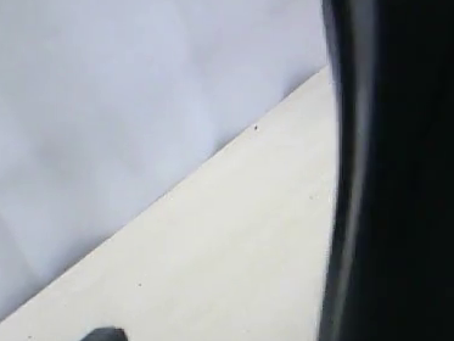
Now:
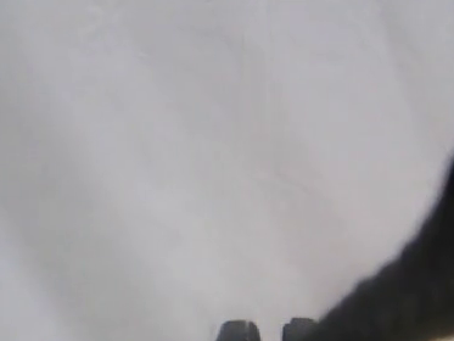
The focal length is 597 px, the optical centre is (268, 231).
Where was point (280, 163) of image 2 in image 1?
out of view
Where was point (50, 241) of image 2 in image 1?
out of view
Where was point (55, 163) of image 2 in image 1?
out of view
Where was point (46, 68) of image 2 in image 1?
out of view
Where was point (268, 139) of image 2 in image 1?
out of view
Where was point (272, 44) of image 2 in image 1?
out of view
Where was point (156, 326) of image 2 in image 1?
out of view
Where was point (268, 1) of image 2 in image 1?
out of view
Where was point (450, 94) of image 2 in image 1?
out of view
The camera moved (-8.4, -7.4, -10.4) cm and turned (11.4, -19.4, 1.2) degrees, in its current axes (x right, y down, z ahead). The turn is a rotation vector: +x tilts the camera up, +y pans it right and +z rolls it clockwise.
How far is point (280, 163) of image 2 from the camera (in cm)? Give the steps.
Same point in image 1: out of view, so can't triangulate
Estimated depth ≈ 65.0 cm
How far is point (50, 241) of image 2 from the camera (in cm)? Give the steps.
Same point in image 1: out of view, so can't triangulate
Estimated depth ≈ 53.8 cm
